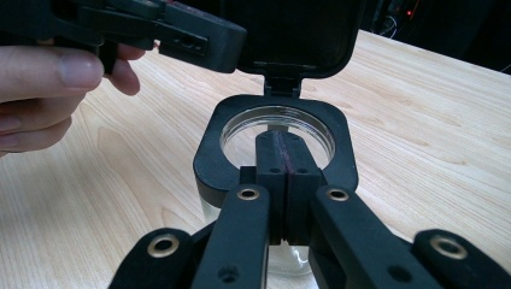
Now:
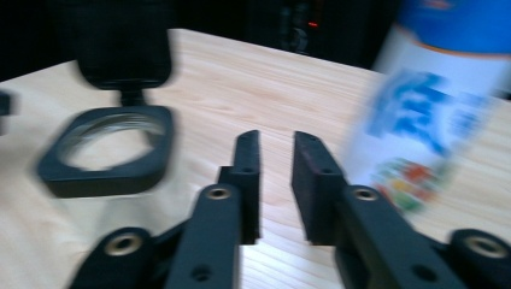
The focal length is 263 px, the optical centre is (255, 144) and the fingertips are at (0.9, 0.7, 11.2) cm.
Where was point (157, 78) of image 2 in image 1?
[321, 67]
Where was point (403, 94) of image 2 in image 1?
out of view
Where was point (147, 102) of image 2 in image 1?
[300, 95]
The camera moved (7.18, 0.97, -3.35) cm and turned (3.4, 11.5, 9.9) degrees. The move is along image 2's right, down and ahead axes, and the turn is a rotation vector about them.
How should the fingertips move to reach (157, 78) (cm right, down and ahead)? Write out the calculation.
Same point in image 1: (321, 67)
Lens distortion: small
With the camera's turn undone = (321, 67) rotated by (-3.4, -11.5, -9.9) degrees = (254, 80)
Shift in x = 254 - 157 = 97 px
Pixels from centre = 254 - 255 = -1 px
Depth = (focal length * move right - pixels from centre * move ahead) / shift = (263 * 7.18 - (-1) * (-3.35)) / 97 = (1888.34 - 3.35) / 97 = 1884.99 / 97 = 19.4 cm
Right of the camera = (x - centre x) * depth / focal length = (157 - 255) * 19.4 / 263 = -7.2 cm
Down from the camera = (y - centre y) * depth / focal length = (78 - 144) * 19.4 / 263 = -4.9 cm
From the fingertips = (right, down, depth) - fingertips = (-7.2, -4.9, 19.4) - (0.9, 0.7, 11.2) = (-8.1, -5.6, 8.2) cm
Between the fingers? no
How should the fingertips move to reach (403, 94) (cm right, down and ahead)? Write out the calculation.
Same point in image 1: out of view, so can't triangulate
Depth ~ 14.1 cm
Right of the camera = (x - centre x) * depth / focal length = (403 - 255) * 14.1 / 263 = 7.9 cm
Down from the camera = (y - centre y) * depth / focal length = (94 - 144) * 14.1 / 263 = -2.7 cm
From the fingertips = (right, down, depth) - fingertips = (7.9, -2.7, 14.1) - (0.9, 0.7, 11.2) = (7.0, -3.4, 2.9) cm
Between the fingers? no
